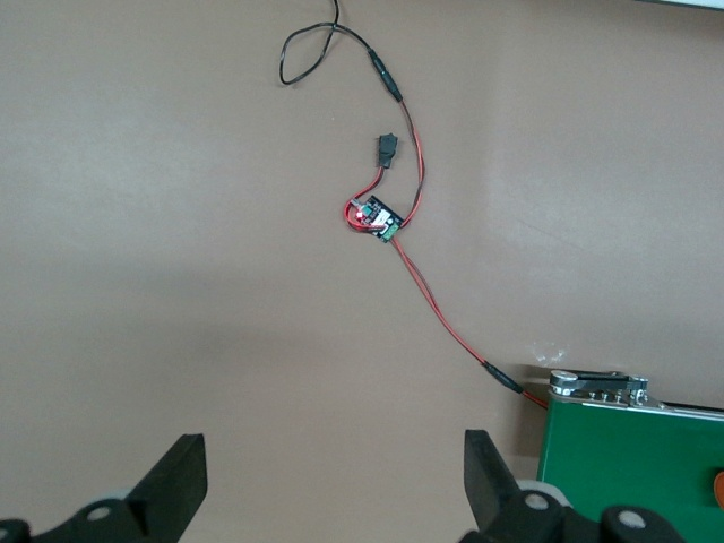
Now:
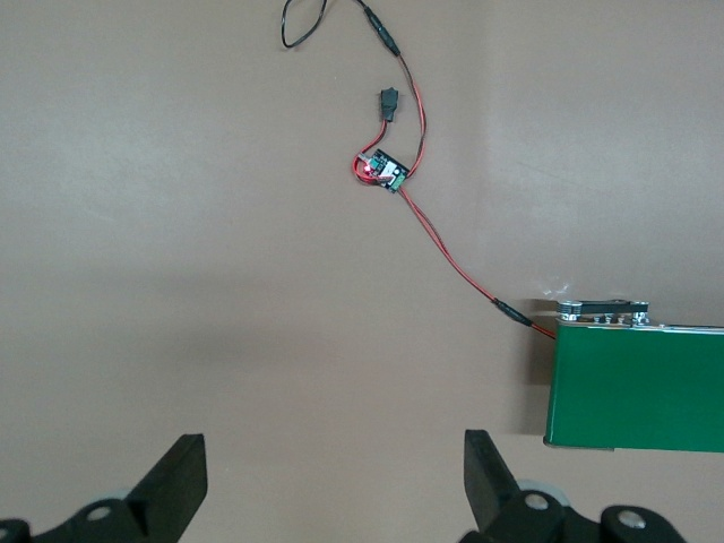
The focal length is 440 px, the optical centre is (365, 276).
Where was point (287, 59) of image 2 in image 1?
[284, 96]
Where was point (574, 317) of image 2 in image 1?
[568, 391]
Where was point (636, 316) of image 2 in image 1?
[634, 393]
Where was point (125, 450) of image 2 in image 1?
[75, 496]
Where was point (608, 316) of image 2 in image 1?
[604, 392]
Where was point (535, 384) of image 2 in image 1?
[523, 455]
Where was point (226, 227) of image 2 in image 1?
[206, 265]
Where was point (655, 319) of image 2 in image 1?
[654, 397]
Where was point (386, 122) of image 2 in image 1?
[382, 169]
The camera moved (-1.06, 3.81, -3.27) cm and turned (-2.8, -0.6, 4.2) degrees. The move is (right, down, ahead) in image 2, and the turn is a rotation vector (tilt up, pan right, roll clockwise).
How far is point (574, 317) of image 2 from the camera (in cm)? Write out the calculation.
Match in image 1: (568, 391)
Lens distortion: small
With the camera's turn undone = (568, 391) rotated by (2.8, 0.6, -4.2) degrees = (578, 354)
Shift in y = 354 - 317 = 37 px
Pixels from centre = 354 - 276 = 78 px
Depth = (focal length · move down - pixels from centre · move ahead) / shift = (440 · 3.81 - 78 · (-3.27)) / 37 = (1676.4 - (-255.06)) / 37 = 1931.46 / 37 = 52.2 cm
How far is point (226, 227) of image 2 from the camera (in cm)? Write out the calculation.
Match in image 1: (206, 265)
Lens distortion: small
With the camera's turn undone = (206, 265) rotated by (2.8, 0.6, -4.2) degrees = (210, 255)
Shift in y = 255 - 227 = 28 px
Pixels from centre = 255 - 276 = -21 px
Depth = (focal length · move down - pixels from centre · move ahead) / shift = (440 · 3.81 - (-21) · (-3.27)) / 28 = (1676.4 - 68.67) / 28 = 1607.73 / 28 = 57.4 cm
